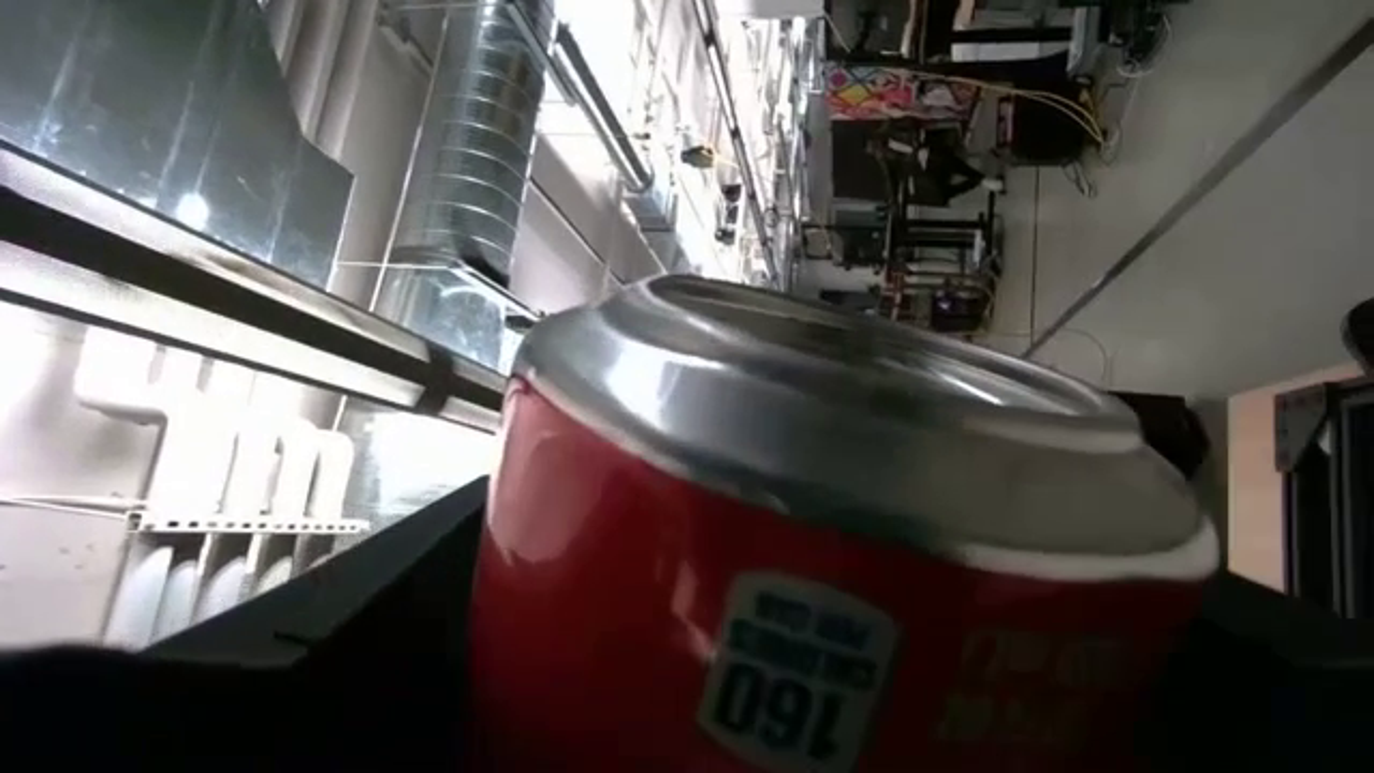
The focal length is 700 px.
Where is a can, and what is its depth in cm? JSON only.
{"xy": [816, 561], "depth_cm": 5.8}
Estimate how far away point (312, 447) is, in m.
1.808
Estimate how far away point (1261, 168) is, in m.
2.246
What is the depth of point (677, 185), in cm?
482.1
